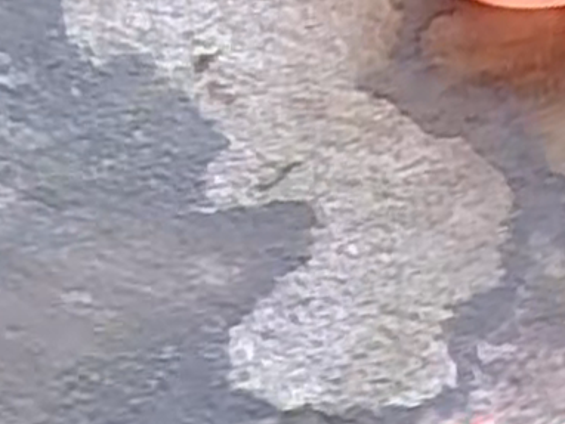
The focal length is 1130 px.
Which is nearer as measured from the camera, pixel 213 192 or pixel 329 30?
pixel 213 192

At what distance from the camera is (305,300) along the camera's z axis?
1.122 metres

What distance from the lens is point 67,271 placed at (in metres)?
1.200

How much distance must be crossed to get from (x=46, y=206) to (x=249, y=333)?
28.8cm

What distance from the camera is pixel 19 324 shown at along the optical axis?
1165 millimetres

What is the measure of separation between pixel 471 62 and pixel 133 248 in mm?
425

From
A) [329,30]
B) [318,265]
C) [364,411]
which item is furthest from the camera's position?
[329,30]

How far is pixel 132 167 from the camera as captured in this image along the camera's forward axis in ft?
4.118

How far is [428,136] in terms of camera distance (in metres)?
1.216

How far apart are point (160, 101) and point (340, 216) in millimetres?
273

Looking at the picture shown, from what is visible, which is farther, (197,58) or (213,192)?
(197,58)

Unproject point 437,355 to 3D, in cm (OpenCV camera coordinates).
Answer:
(14.3, 13.3, 105.3)

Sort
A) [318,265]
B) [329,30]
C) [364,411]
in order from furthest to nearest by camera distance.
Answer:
[329,30], [318,265], [364,411]

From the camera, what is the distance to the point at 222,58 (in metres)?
1.347

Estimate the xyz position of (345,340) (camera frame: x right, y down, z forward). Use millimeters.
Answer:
(60, 122, 1083)

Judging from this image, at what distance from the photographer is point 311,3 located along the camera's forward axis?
138.2 cm

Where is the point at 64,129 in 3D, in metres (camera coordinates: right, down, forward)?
(-0.244, -0.094, 1.314)

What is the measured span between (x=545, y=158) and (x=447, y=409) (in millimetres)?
312

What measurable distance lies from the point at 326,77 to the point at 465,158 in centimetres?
20.6

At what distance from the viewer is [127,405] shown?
108.5 cm

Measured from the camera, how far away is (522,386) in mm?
1018

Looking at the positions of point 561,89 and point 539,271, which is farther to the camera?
point 561,89

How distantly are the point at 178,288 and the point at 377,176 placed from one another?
238 millimetres
